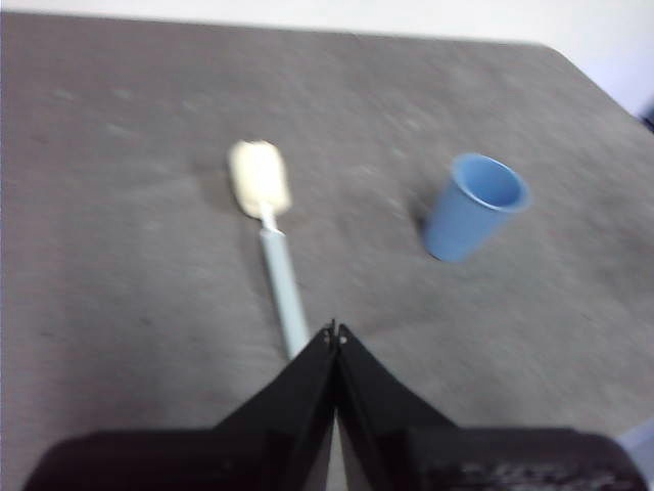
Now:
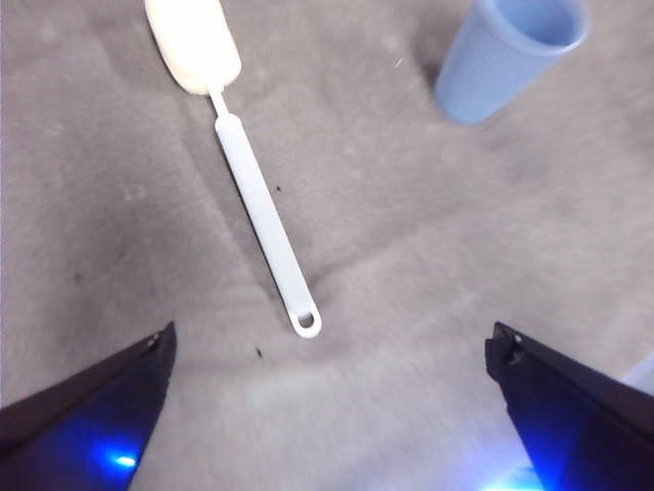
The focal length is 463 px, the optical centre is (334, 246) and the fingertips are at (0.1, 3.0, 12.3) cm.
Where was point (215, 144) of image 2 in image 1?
[260, 250]
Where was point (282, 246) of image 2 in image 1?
[297, 322]
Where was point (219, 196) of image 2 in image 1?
[255, 283]
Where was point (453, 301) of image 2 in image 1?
[422, 383]
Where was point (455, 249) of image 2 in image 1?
[429, 346]
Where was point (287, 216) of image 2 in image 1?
[305, 304]
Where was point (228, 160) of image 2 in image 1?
[268, 261]
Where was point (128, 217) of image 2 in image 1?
[189, 288]
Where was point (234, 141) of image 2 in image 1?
[276, 247]
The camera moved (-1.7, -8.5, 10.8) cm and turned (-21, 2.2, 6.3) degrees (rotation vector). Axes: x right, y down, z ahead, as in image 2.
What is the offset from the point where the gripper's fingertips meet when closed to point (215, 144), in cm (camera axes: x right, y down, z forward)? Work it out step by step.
Same point in image 1: (260, 250)
Lens distortion: small
Without the rotation = (260, 250) rotated by (21, -2.2, -6.3) degrees = (227, 83)
Disparity in y = 83 − 144 = -61 px
Pixels from centre = 83 − 246 = -163 px
Depth = (focal length × move down − pixels from centre × move ahead) / disparity = (463 × (-8.5) − (-163) × 10.8) / (-61) = (-3935.5 − (-1760.4)) / (-61) = -2175.1 / (-61) = 35.7 cm
Right of the camera = (x − centre x) × depth / focal length = (215 − 334) × 35.7 / 463 = -9.2 cm
Down from the camera = (y − centre y) × depth / focal length = (144 − 246) × 35.7 / 463 = -7.9 cm
Offset = (right, down, depth) − fingertips = (-9.2, -7.9, 35.7) − (0.1, 3.0, 12.3) = (-9.3, -10.9, 23.4) cm
Is that point where the fingertips would close? no
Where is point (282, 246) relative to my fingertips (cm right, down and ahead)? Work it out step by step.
Same point in image 1: (297, 322)
Lens distortion: small
Without the rotation = (297, 322) rotated by (21, -2.2, -6.3) degrees = (278, 155)
Disparity in y = 155 − 246 = -91 px
Pixels from centre = 155 − 246 = -91 px
Depth = (focal length × move down − pixels from centre × move ahead) / disparity = (463 × (-8.5) − (-91) × 10.8) / (-91) = (-3935.5 − (-982.8)) / (-91) = -2952.7 / (-91) = 32.4 cm
Right of the camera = (x − centre x) × depth / focal length = (282 − 334) × 32.4 / 463 = -3.6 cm
Down from the camera = (y − centre y) × depth / focal length = (246 − 246) × 32.4 / 463 = 0.0 cm
Offset = (right, down, depth) − fingertips = (-3.6, 0.0, 32.4) − (0.1, 3.0, 12.3) = (-3.7, -3.0, 20.1) cm
Is that point where the fingertips would close? no
